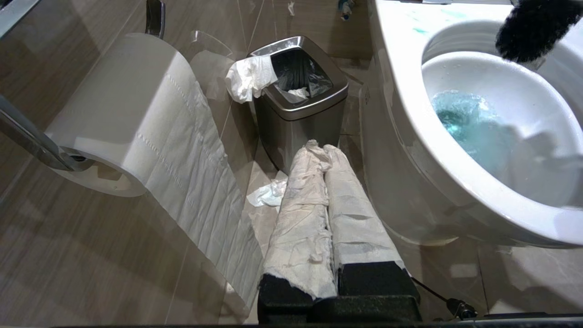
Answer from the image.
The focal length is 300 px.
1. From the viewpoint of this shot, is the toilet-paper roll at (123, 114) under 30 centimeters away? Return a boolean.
true
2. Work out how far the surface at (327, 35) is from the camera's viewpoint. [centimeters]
Looks like 109.8 centimeters.
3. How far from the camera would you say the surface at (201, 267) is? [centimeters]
Maybe 58.4 centimeters.
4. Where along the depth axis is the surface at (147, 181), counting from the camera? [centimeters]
Depth: 21.2 centimeters.
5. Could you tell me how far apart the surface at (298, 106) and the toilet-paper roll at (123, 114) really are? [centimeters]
~45.4 centimeters
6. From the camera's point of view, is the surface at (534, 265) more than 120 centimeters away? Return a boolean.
false
